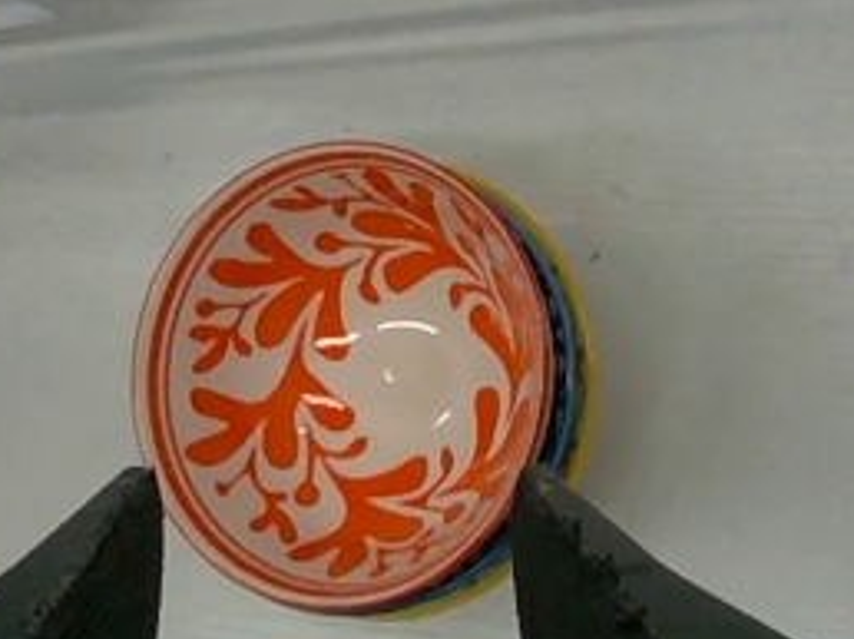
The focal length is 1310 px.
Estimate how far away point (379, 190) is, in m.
0.333
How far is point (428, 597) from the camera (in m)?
0.312
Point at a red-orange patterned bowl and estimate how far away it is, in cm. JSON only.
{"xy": [342, 349], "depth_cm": 36.4}
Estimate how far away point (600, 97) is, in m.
0.384
